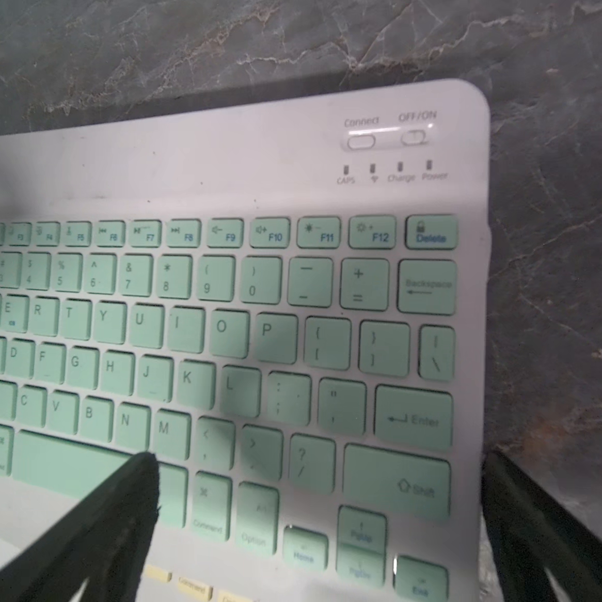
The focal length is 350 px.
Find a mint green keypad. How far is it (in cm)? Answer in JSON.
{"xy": [259, 267], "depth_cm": 11.1}
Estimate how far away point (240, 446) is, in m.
0.108
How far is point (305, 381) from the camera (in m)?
0.103
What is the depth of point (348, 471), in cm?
9.7
